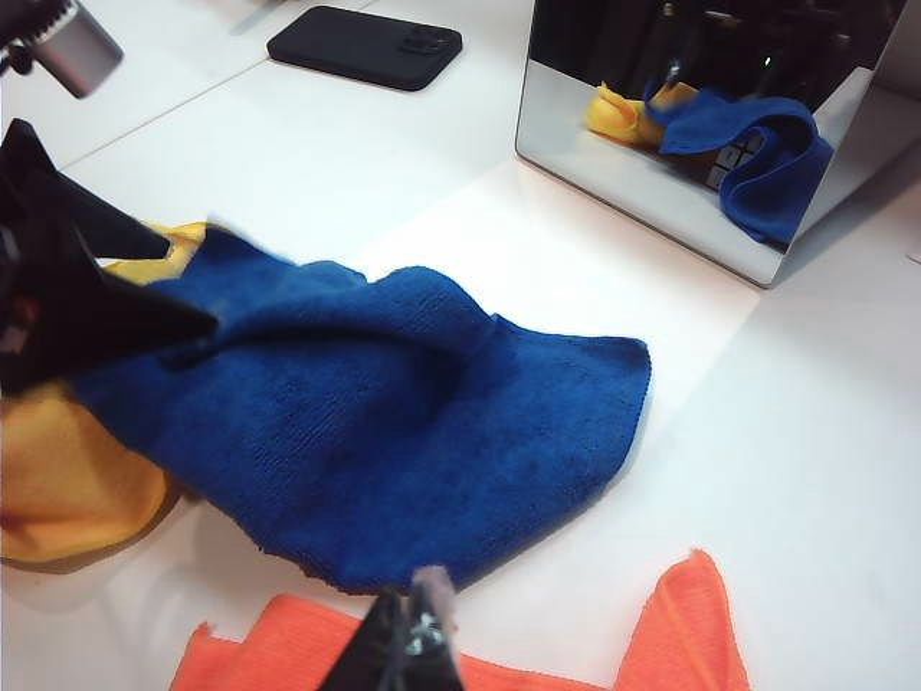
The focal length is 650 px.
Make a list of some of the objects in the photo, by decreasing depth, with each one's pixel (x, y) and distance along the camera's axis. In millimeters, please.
1. black smartphone: [395, 53], 542 mm
2. yellow cloth: [609, 114], 397 mm
3. yellow cloth: [69, 488], 297 mm
4. orange-red cloth: [684, 639], 236 mm

